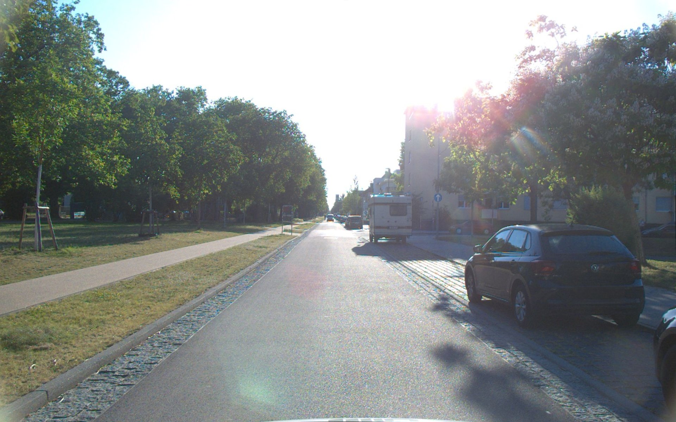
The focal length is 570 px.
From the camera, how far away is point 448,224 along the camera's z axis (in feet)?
201

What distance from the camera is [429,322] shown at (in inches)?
334

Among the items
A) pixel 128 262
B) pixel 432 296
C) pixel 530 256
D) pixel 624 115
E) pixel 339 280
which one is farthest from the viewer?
pixel 128 262

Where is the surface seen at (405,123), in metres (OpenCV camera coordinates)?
(8.58, -11.03, 78.61)

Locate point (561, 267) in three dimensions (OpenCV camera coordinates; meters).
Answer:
(2.98, 0.78, 7.77)

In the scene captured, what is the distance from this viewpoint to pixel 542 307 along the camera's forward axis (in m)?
7.98

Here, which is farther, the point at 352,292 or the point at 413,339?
the point at 352,292

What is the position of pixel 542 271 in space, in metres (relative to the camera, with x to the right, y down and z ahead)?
(2.80, 0.85, 7.99)

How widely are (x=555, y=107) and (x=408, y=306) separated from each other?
21.7ft

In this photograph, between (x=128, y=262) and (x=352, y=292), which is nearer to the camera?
(x=352, y=292)

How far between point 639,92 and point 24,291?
13317mm

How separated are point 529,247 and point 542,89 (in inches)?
289

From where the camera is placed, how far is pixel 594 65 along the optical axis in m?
13.3

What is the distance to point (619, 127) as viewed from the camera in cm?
1246

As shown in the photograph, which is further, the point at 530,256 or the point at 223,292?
the point at 223,292

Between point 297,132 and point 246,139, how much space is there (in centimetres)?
712

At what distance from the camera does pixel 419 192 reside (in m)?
69.1

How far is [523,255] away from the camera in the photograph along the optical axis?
28.0ft

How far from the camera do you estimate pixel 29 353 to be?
6.01 m

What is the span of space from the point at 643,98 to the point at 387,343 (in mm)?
9885

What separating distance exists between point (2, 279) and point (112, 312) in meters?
4.26

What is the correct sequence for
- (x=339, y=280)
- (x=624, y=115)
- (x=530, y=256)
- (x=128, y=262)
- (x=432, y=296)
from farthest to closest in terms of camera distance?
1. (x=128, y=262)
2. (x=339, y=280)
3. (x=624, y=115)
4. (x=432, y=296)
5. (x=530, y=256)

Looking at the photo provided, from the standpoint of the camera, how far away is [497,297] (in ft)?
31.3
